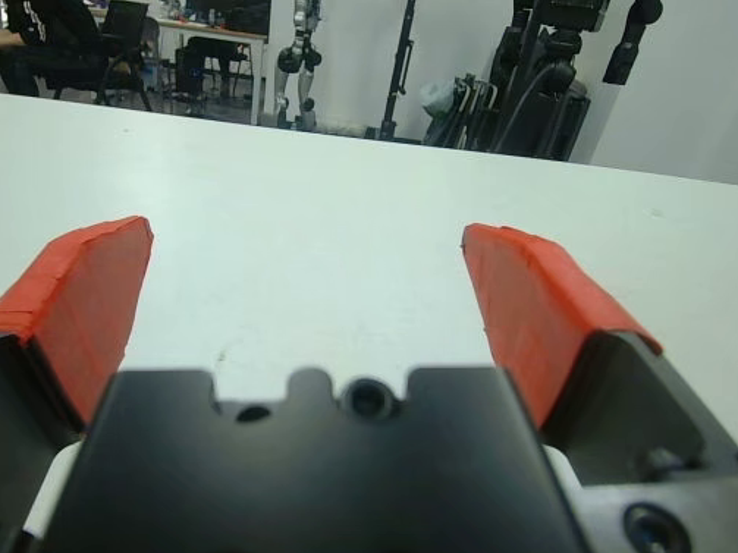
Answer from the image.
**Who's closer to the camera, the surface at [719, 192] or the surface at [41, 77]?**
The surface at [719, 192].

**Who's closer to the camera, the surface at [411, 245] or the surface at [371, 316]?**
The surface at [371, 316].

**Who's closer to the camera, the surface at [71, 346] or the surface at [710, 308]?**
The surface at [71, 346].

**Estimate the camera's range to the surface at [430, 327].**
26.3 centimeters.

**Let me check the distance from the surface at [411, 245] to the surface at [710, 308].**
21.8 centimeters.

